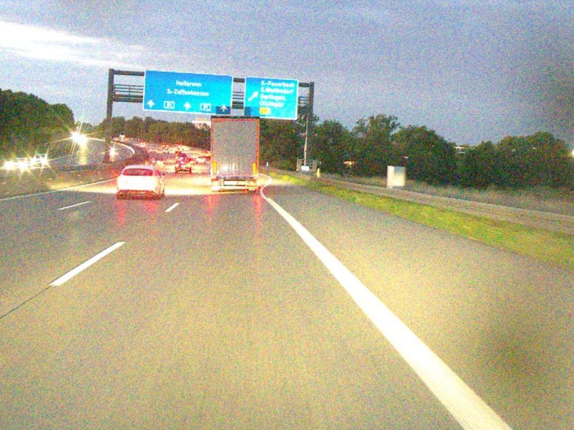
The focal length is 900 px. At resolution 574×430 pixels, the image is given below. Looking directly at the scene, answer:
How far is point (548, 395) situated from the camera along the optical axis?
6302mm

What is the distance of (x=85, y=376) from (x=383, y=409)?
2.21m

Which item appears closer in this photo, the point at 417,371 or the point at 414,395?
the point at 414,395

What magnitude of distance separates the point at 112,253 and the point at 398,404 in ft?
35.0

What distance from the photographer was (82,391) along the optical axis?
6.21m

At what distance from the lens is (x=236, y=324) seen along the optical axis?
896 centimetres

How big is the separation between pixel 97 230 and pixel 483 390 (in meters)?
15.8

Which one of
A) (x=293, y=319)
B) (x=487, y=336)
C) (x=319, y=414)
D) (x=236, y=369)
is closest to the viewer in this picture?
(x=319, y=414)

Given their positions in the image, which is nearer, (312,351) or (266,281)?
(312,351)

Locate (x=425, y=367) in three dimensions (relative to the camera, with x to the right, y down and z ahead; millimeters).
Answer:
(1070, 1119, 7060)

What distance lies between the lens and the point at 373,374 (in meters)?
6.84

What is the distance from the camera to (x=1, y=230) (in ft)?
67.5

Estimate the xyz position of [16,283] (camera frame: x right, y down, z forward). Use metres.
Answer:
(-3.51, 0.84, 11.76)

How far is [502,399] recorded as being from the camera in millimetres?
6118

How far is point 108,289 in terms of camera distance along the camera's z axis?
11.4 meters

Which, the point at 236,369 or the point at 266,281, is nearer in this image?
the point at 236,369

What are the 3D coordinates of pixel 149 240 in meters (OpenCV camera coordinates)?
(-2.87, 0.50, 18.87)

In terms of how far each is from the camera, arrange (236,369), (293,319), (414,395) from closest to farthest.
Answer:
(414,395), (236,369), (293,319)

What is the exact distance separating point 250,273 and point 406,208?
16306 millimetres

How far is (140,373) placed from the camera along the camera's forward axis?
677cm

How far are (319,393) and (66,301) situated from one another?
479cm

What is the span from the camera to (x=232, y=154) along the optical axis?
151ft

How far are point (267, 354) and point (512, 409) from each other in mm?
2330
